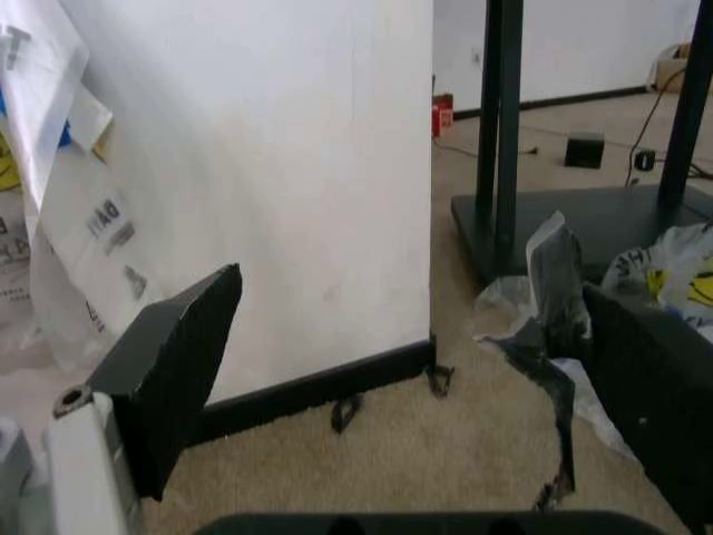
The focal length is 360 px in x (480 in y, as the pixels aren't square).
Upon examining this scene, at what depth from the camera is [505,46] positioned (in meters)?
0.781

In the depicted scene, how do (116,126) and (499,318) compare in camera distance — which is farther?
(499,318)

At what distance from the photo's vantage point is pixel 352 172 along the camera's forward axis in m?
0.534

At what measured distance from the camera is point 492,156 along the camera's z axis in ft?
3.287

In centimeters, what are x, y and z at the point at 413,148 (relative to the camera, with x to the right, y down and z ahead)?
(9.6, -14.0, 55.1)

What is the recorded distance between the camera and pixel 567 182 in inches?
60.66

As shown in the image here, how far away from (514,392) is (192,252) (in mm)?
547

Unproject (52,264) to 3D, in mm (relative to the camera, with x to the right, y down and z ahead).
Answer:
(-285, -5, 345)

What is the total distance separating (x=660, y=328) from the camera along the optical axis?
0.277 ft

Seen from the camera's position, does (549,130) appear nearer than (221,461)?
No

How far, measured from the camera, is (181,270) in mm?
505

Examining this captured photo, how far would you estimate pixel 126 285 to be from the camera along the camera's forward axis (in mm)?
431

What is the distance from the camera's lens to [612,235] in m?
0.871

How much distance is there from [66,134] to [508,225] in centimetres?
84.1

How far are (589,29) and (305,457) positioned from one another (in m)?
3.303

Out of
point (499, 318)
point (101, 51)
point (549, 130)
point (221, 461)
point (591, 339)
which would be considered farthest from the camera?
point (549, 130)

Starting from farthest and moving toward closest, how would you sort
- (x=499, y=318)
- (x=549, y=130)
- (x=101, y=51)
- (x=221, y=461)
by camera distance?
(x=549, y=130)
(x=499, y=318)
(x=221, y=461)
(x=101, y=51)

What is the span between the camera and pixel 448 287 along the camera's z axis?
2.915 ft

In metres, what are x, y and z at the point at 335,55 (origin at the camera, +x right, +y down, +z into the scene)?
(-0.020, -0.217, 0.483)

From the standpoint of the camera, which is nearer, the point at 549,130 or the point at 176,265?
the point at 176,265

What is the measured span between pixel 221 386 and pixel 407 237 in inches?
13.63

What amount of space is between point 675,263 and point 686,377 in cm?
82.2

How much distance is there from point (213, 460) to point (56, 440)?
0.565 metres
